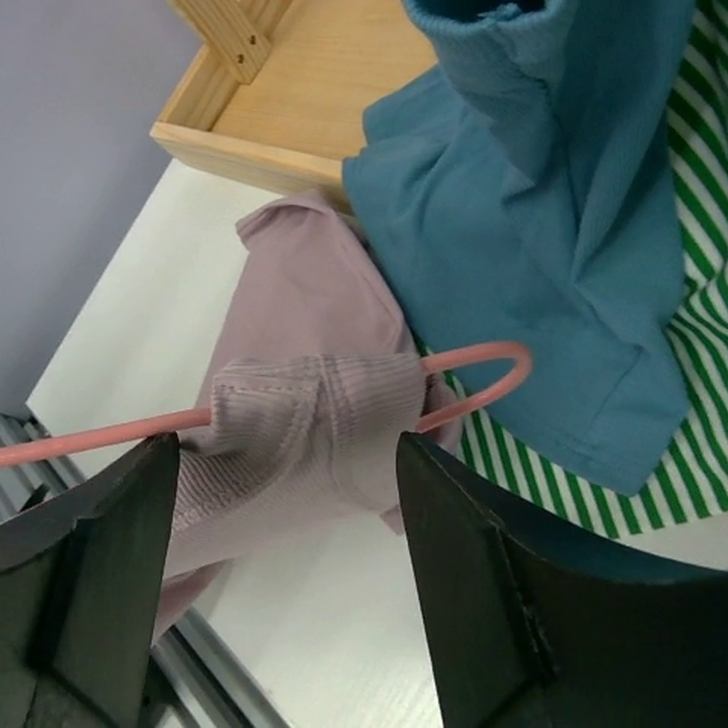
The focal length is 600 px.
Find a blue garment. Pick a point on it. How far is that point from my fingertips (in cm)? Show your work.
Where the fingertips would meet: pixel (285, 448), depth ~ 14.9 cm
Blue garment: pixel (510, 188), depth ~ 26.6 cm
Forward = object depth - fingertip depth = 26.6 - 14.9 = 11.7 cm
Right of the fingertips ~ 10.0 cm
Down from the fingertips ~ -10.1 cm
Distance = sqrt(forward**2 + right**2 + down**2) = sqrt(11.7**2 + 10.0**2 + (-10.1)**2) = 18.4 cm
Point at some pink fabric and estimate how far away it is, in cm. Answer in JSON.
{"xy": [294, 454], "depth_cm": 16.2}
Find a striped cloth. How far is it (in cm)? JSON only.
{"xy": [713, 470], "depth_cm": 25.7}
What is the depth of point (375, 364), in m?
0.16
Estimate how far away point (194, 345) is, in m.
0.51
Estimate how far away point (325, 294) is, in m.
0.40
